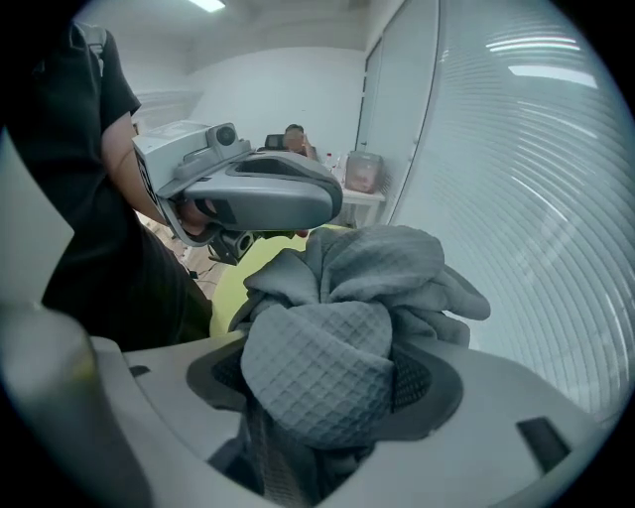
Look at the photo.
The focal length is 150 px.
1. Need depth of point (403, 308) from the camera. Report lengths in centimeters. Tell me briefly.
Roughly 8.5 cm.
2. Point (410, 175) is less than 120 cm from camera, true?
Yes.
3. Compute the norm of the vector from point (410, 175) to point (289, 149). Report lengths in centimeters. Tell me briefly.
Close to 125.5 cm.
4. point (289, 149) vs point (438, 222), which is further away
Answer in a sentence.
Point (289, 149) is further away.
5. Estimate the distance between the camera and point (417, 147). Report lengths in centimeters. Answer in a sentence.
The camera is 60.8 cm from point (417, 147).
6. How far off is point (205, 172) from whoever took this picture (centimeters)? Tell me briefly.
Looks like 9.4 cm.
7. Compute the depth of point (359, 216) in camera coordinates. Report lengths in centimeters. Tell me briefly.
Around 179.7 cm.
